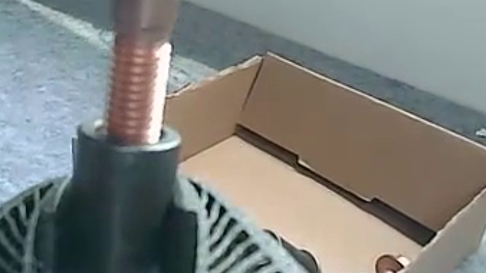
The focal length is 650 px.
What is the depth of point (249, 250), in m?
0.100
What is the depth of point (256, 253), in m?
0.099
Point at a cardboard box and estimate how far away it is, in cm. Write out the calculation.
Location: (334, 168)
Endpoints: (238, 66), (454, 267)
Size in pixels = √((454 - 238)² + (267 - 66)²) = 295 px
Actual size ≈ 16.0 cm
Depth = focal length × actual size / size in pixels = 650 × 16.0 / 295 = 35.3 cm
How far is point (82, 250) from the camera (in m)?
0.111
